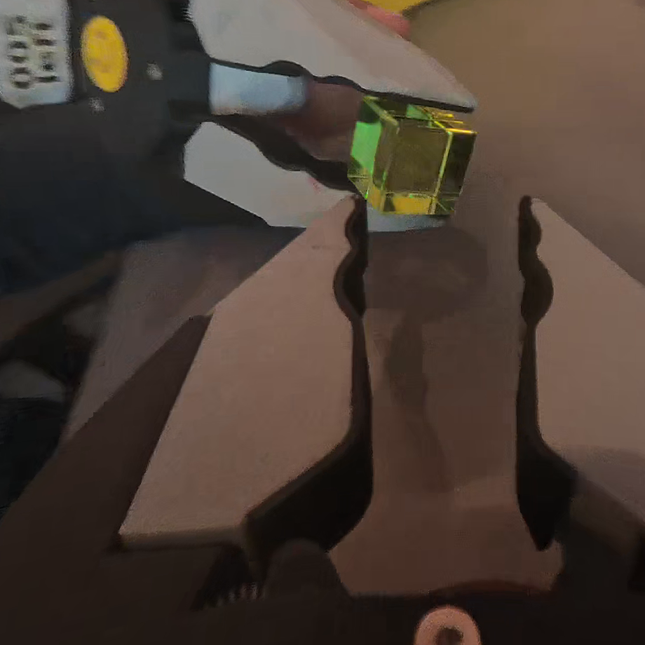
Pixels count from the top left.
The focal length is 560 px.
Guess how far the point at (70, 173) is from the lens. 15.9 inches
From the camera's viewpoint, is the point at (202, 573) closer in than the point at (502, 437)? yes
The point at (148, 351) is how far from the camera? 13.1 inches
